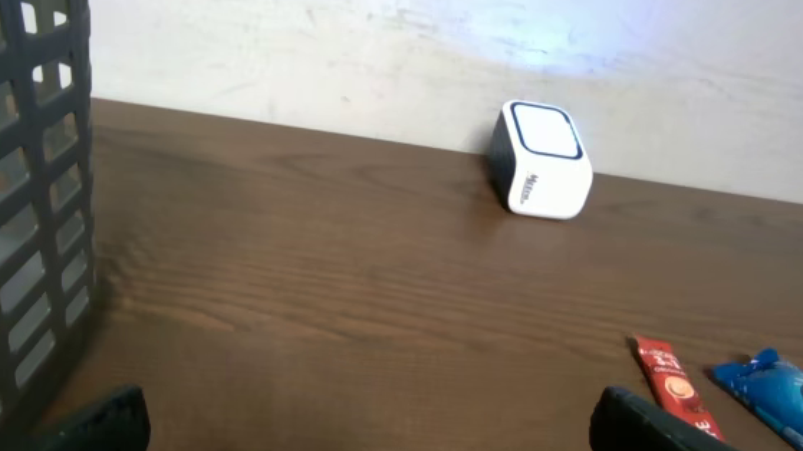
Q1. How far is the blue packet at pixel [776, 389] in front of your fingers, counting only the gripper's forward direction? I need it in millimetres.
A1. Around 168 mm to go.

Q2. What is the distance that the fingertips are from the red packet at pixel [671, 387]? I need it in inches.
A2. approx 12.2 in

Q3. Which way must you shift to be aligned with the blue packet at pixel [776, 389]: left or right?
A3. right

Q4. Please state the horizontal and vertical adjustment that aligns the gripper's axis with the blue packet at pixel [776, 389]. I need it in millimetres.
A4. It's 277 mm to the right and 152 mm down in the gripper's frame.

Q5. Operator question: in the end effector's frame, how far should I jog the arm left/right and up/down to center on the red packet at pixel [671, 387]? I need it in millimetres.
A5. In the gripper's frame, pointing the fingers straight at the red packet at pixel [671, 387] calls for a shift of 208 mm to the right and 152 mm down.

